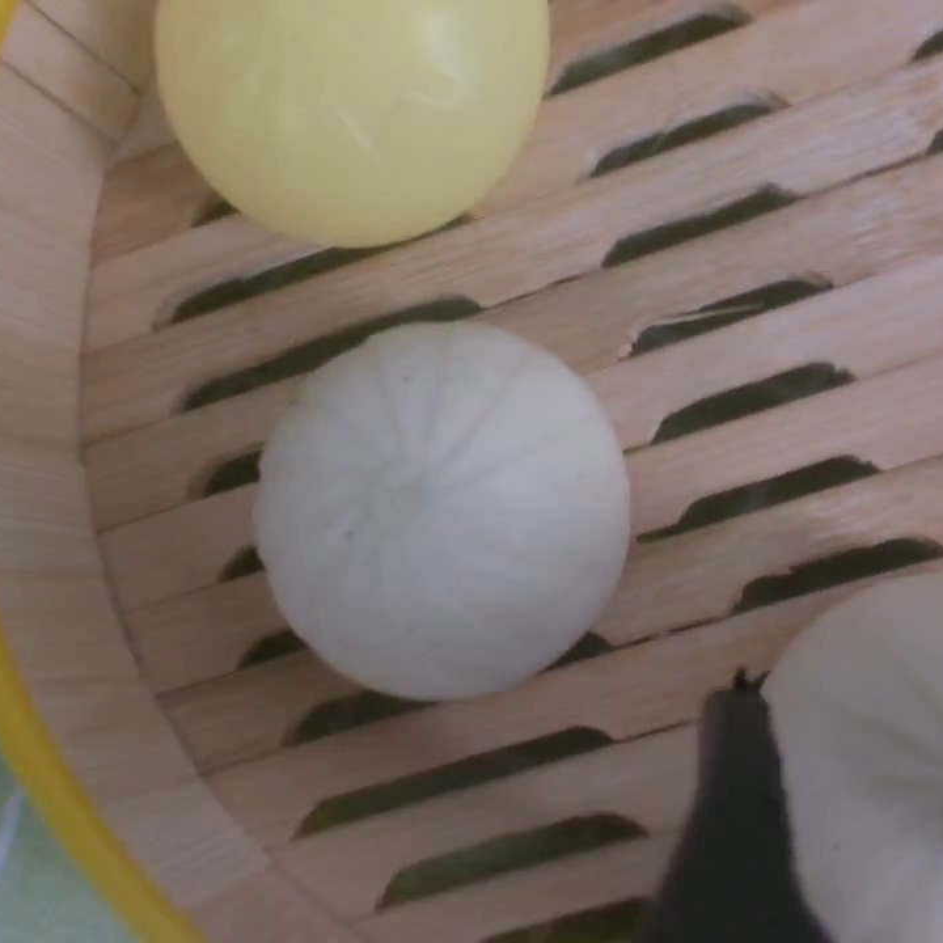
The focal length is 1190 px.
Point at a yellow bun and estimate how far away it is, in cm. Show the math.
Location: (350, 102)
Edges: (173, 123), (531, 123)
Size in the image = 531 - 173 = 358 px
True size: about 5.1 cm
Depth = focal length * true size / size in the image = 1190 * 5.1 / 358 = 17.0 cm
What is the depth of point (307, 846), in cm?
19.0
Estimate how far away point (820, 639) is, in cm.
16.1
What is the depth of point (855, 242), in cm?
17.9
